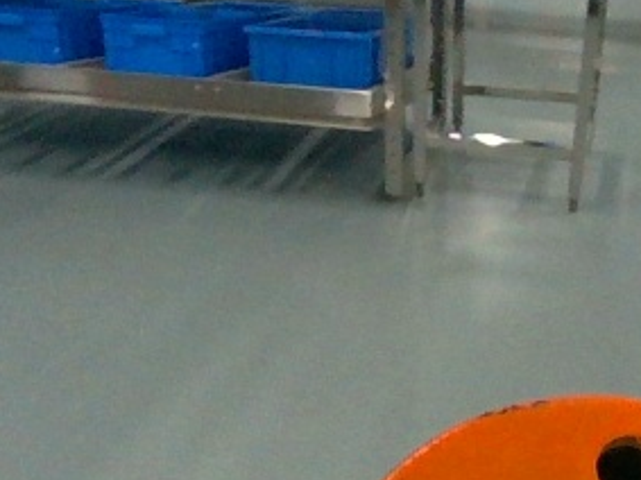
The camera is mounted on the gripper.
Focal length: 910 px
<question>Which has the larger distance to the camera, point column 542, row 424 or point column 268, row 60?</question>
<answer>point column 268, row 60</answer>
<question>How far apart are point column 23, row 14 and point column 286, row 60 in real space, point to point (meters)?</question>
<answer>0.82</answer>
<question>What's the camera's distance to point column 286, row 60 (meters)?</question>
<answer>2.56</answer>
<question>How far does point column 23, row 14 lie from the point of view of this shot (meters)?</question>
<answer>2.84</answer>
